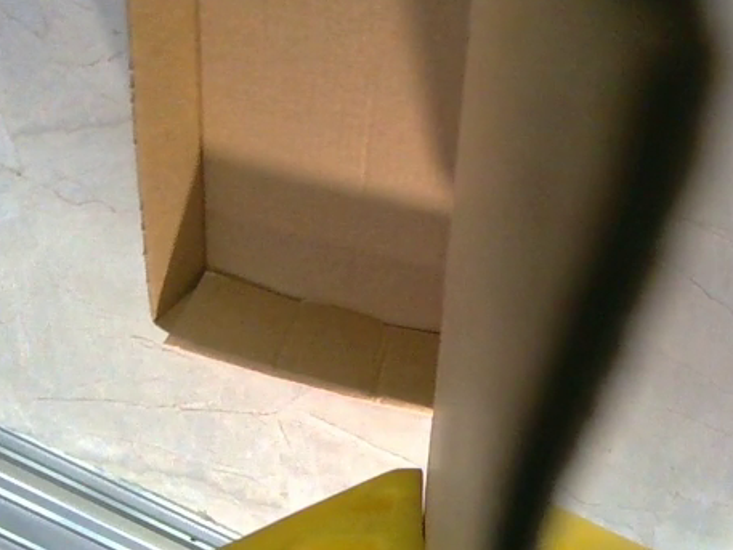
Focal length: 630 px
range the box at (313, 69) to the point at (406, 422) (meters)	0.17
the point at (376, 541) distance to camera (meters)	0.07
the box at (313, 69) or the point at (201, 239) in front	box at (313, 69)
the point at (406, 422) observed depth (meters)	0.31
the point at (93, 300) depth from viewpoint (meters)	0.33
